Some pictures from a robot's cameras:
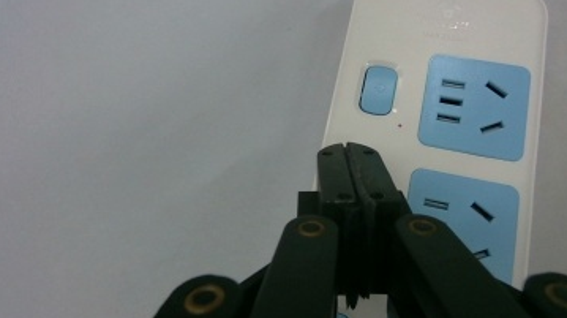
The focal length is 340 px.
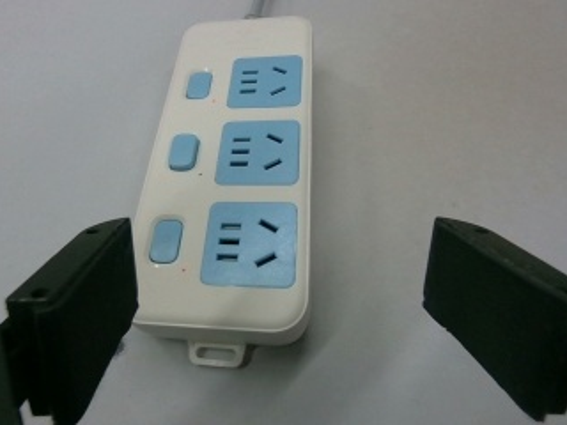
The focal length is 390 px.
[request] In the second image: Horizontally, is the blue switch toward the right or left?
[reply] Left.
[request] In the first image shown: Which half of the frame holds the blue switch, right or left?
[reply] Right.
